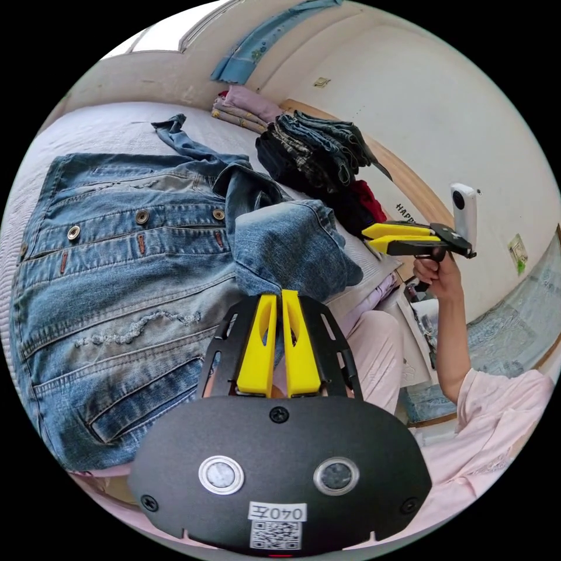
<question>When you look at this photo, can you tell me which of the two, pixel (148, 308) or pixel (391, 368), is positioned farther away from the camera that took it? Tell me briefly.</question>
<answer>It's pixel (391, 368).</answer>
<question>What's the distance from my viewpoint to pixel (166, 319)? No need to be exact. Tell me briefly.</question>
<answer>Around 15 centimeters.</answer>
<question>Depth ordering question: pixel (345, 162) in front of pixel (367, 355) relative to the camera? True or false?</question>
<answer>False.</answer>
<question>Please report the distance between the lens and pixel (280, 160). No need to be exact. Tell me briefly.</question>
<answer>Roughly 60 centimeters.</answer>
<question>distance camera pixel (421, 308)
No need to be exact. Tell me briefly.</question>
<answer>It's roughly 71 centimeters from the lens.</answer>
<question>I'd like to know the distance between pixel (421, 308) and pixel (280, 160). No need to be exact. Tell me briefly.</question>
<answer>Roughly 102 centimeters.</answer>
